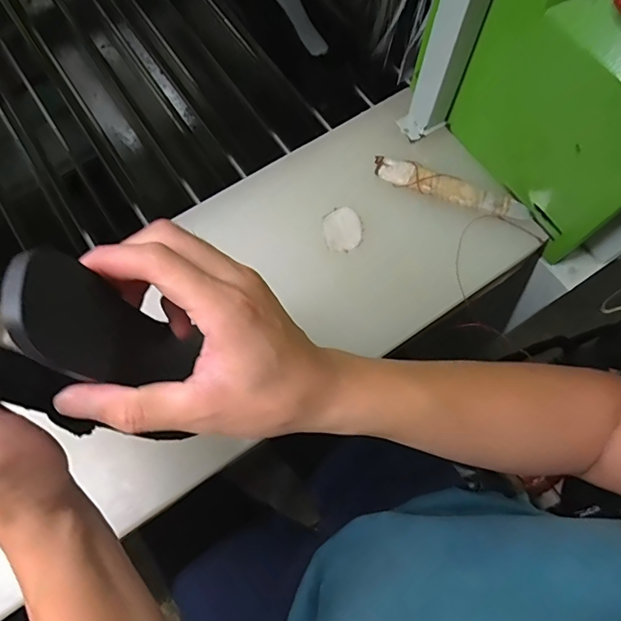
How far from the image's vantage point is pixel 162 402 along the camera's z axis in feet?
0.789

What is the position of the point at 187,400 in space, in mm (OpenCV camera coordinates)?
(-63, 46, 243)

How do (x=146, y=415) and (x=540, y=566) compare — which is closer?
(x=146, y=415)

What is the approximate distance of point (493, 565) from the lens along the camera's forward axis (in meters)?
0.292

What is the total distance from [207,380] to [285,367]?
42mm

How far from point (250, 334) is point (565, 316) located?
3.679 ft

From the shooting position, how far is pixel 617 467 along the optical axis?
12.97 inches

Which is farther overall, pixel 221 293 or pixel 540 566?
pixel 540 566

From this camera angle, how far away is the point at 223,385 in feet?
0.808

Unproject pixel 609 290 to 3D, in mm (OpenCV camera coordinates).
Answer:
(663, -44, 1050)

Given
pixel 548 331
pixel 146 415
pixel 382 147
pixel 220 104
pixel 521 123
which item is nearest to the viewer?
pixel 146 415

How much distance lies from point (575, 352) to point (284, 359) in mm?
713

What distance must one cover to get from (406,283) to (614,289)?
2.639 ft

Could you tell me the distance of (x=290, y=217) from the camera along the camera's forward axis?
0.515 metres

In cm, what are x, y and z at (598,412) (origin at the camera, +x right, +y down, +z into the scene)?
(19.6, 7.0, 32.2)

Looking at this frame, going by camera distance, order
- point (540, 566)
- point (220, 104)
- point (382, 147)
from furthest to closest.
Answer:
1. point (220, 104)
2. point (382, 147)
3. point (540, 566)

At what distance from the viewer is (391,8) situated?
0.524m

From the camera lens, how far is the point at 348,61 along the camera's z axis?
61.0 cm

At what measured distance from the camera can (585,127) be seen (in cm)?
38.6

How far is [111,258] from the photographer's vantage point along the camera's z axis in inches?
9.22

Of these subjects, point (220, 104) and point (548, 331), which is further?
point (548, 331)

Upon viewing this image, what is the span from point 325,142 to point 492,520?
1.387 feet

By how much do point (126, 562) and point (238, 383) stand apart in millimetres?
151
